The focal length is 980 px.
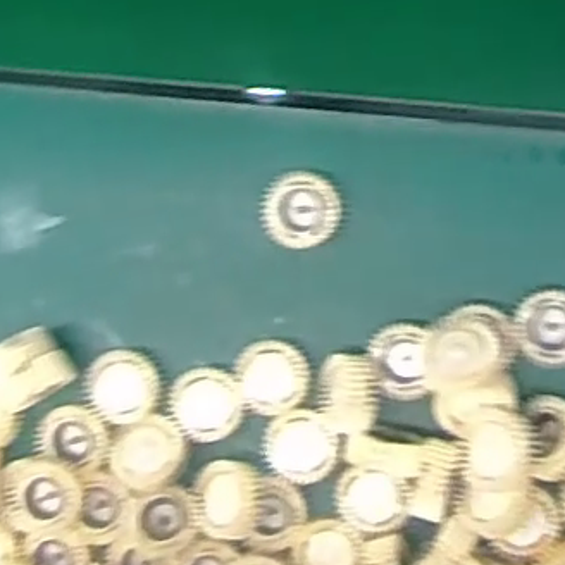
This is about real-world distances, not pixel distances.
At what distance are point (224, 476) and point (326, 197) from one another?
0.120 m

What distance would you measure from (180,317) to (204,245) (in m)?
0.032

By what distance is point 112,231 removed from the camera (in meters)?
0.421

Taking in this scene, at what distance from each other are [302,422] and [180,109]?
5.54 inches

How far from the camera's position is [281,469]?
1.312 feet

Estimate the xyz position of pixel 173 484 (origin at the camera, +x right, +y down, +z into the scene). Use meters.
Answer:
(-0.045, 0.084, 0.408)

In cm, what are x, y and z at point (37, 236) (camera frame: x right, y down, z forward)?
(-10.5, -2.0, 42.8)

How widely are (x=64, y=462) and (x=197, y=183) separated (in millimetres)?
130

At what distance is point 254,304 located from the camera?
412 millimetres

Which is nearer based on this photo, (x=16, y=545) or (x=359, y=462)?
(x=359, y=462)

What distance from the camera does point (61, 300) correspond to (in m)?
0.430

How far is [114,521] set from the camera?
41.7 cm

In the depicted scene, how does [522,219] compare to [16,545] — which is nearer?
[522,219]

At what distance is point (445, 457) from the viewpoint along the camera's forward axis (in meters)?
0.374

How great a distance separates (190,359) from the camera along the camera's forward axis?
16.55 inches

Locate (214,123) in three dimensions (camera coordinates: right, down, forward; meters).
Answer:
(-0.028, -0.067, 0.415)

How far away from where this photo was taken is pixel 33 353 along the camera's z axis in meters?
0.414

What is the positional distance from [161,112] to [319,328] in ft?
0.370

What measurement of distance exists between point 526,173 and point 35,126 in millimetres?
207

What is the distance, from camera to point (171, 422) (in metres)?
0.410

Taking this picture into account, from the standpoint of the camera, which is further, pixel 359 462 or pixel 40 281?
pixel 40 281
